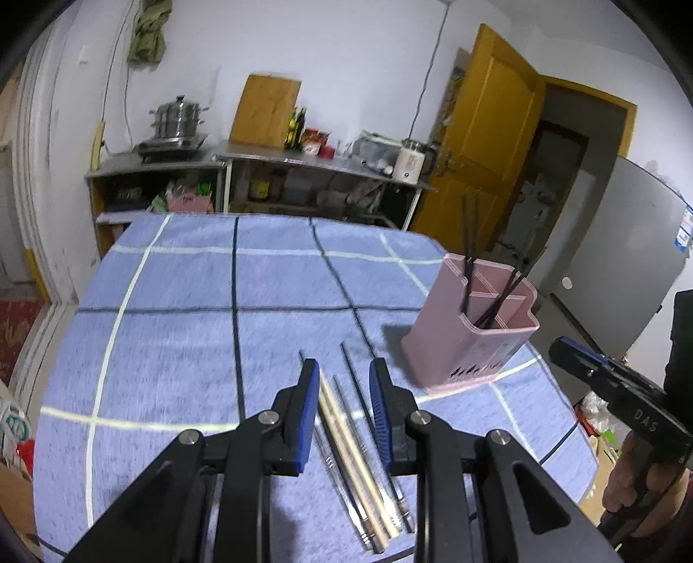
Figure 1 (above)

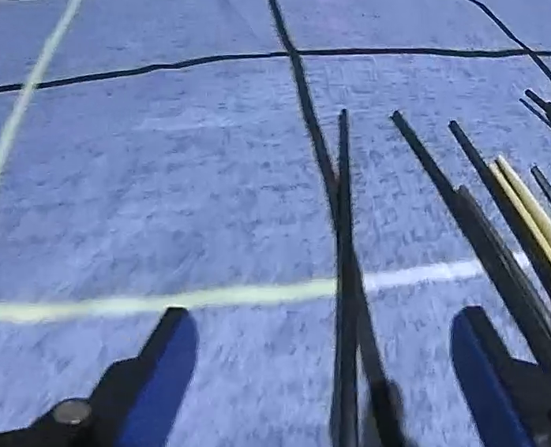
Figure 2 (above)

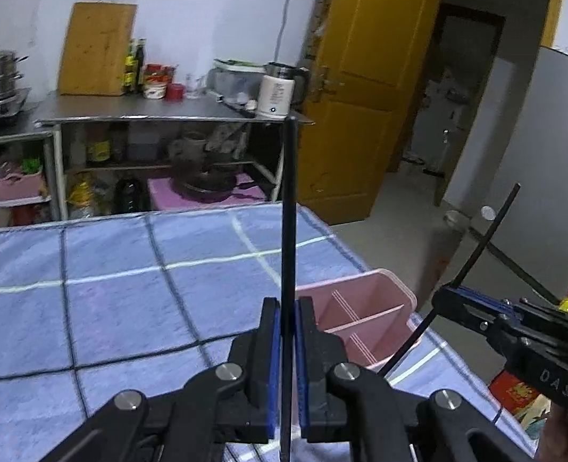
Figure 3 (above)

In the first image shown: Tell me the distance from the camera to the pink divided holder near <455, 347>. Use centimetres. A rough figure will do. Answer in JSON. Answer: {"value_cm": 26}
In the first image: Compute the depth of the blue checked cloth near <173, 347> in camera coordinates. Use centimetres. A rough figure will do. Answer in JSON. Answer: {"value_cm": 25}
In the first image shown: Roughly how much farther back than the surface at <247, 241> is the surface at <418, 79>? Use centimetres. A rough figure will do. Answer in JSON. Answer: {"value_cm": 80}
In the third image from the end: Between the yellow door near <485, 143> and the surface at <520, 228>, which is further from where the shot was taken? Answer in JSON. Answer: {"value": "surface at <520, 228>"}
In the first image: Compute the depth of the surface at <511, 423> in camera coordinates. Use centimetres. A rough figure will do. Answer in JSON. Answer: {"value_cm": 28}
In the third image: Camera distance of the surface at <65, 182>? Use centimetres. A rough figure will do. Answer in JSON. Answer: {"value_cm": 121}
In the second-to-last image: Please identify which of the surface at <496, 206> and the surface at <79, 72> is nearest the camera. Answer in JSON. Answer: {"value": "surface at <496, 206>"}
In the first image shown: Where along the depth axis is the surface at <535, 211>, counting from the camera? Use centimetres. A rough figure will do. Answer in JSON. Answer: {"value_cm": 302}
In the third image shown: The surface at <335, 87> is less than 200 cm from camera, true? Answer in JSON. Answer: {"value": true}
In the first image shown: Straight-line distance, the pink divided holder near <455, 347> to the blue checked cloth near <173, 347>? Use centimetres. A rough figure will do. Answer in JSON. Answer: {"value_cm": 31}
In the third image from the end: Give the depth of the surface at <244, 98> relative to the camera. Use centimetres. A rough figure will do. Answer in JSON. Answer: {"value_cm": 110}
